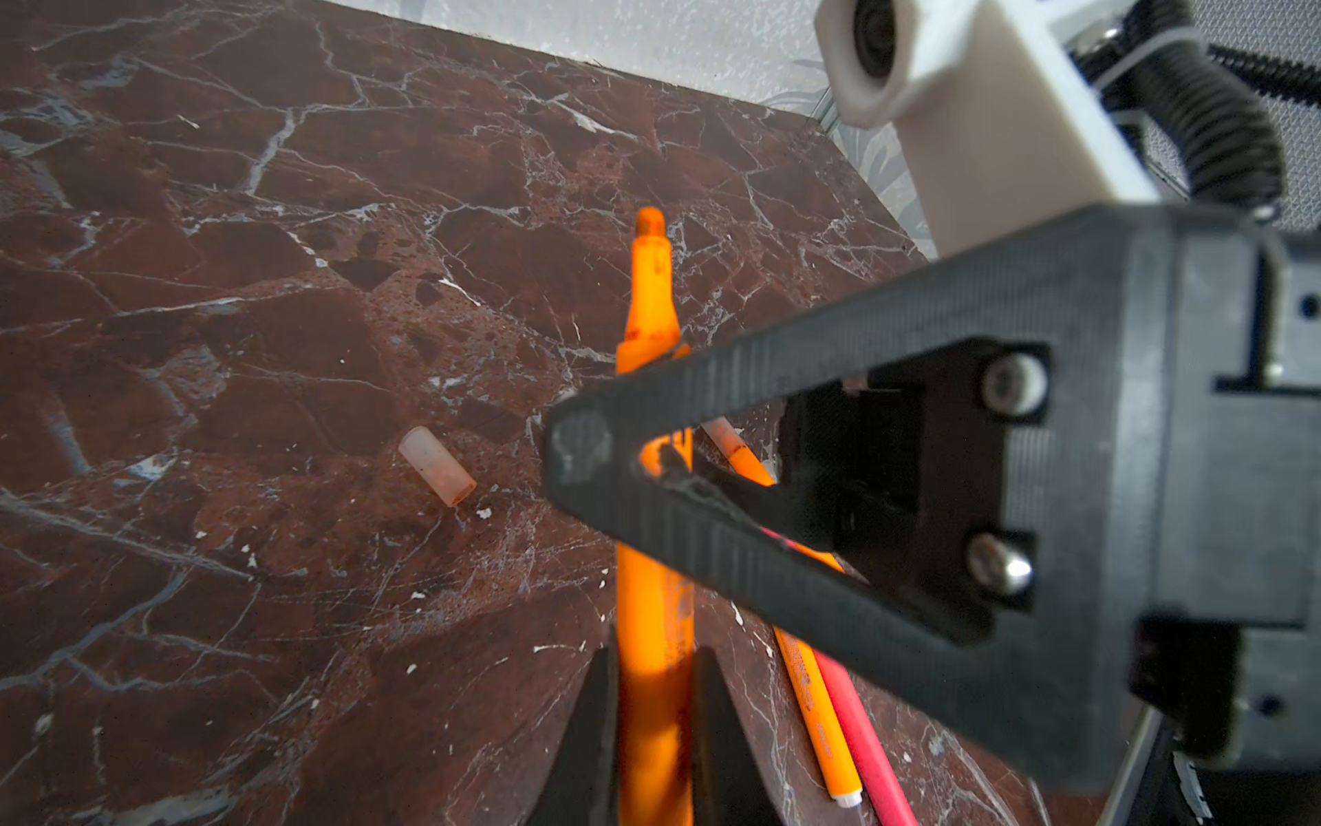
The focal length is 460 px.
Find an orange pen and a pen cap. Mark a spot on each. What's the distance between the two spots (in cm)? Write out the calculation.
Orange pen: at (653, 609), depth: about 7.9 cm
Pen cap: at (424, 451), depth: about 21.5 cm
Gap in the image plane: about 10.9 cm
Depth gap = 21.5 - 7.9 = 13.6 cm
Total distance = sqrt(gap in the image plane^2 + depth gap^2) = sqrt(10.9^2 + 13.6^2) = 17.4 cm
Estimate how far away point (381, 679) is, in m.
0.177
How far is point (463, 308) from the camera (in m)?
0.276
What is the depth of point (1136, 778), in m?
0.305
